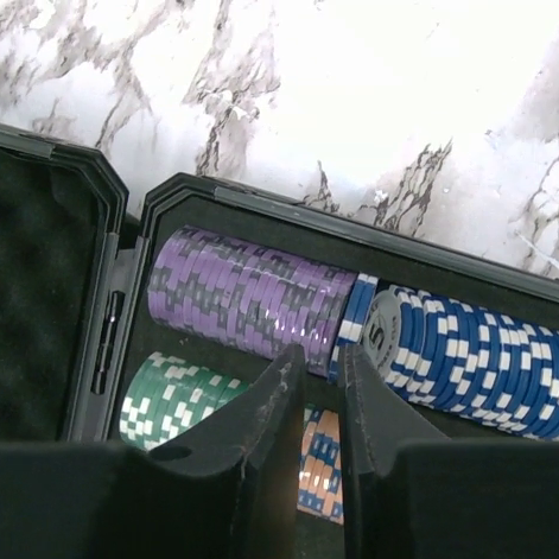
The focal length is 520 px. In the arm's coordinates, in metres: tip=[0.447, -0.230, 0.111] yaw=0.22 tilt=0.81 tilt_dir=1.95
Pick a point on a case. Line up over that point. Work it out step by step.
Case: pixel (0, 332)
Where the gripper would land: (365, 316)
Gap right in the image ~ -0.137 m
Gap up in the image ~ -0.001 m
Image right, in the arm's axes = (cos(yaw), sin(yaw)) = (cos(0.22), sin(0.22)) = (0.976, 0.218)
Image up, in the arm's axes = (-sin(yaw), cos(yaw)) = (-0.218, 0.976)
Move = gap right * image right + gap up * image up = -0.137 * (0.976, 0.218) + (-0.001) * (-0.218, 0.976) = (-0.133, -0.031) m
Goal = tip + move = (0.447, -0.230) + (-0.133, -0.031) = (0.314, -0.261) m
Distance to move = sqrt((-0.133)**2 + (-0.031)**2) = 0.137 m
Lined up already (within 0.02 m)? 0.137 >= 0.02, so no
